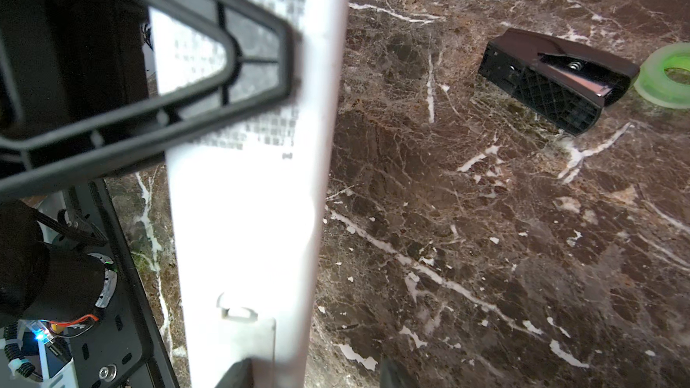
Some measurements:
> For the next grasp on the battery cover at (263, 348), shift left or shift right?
Left
